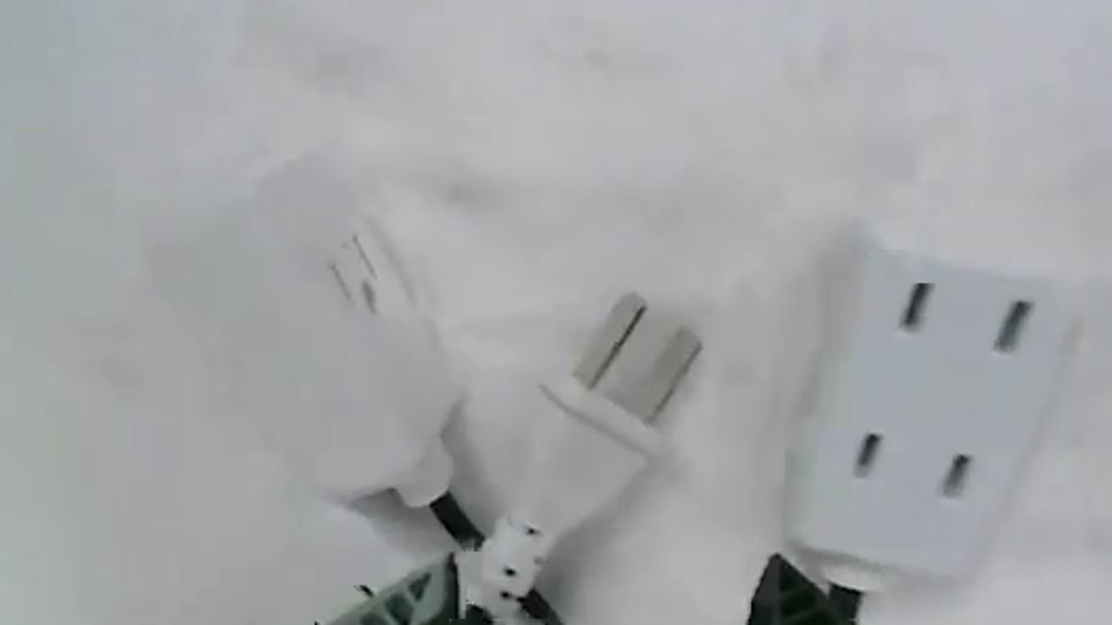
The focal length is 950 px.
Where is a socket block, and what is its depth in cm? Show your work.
Position in the image: (926, 418)
Edge pixels: (817, 377), (1027, 456)
Apparent span = sqrt((1027 - 817)^2 + (456 - 377)^2) = 224 px
True span ≈ 3.0 cm
Distance = focal length * true span / apparent span = 950 * 3.0 / 224 = 12.7 cm
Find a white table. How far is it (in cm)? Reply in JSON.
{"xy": [97, 124], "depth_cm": 15.3}
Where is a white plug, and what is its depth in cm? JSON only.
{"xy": [601, 405], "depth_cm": 15.1}
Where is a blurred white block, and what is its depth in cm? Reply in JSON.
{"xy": [328, 342], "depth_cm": 15.6}
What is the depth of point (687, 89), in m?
0.135
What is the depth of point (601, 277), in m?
0.146
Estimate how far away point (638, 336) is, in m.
0.148
